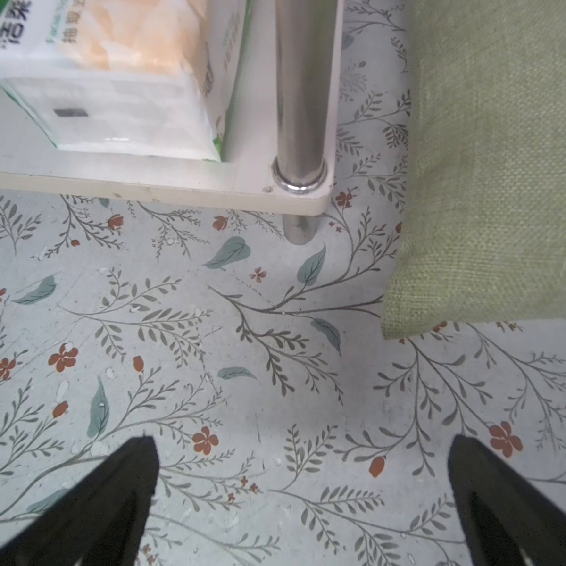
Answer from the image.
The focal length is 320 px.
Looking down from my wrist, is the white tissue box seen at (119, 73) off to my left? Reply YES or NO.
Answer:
YES
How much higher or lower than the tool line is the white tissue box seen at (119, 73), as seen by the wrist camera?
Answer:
10.0 centimetres up
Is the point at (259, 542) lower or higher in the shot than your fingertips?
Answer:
lower
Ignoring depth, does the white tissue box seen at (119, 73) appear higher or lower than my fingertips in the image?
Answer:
higher
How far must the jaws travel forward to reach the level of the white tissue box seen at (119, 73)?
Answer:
8.7 centimetres
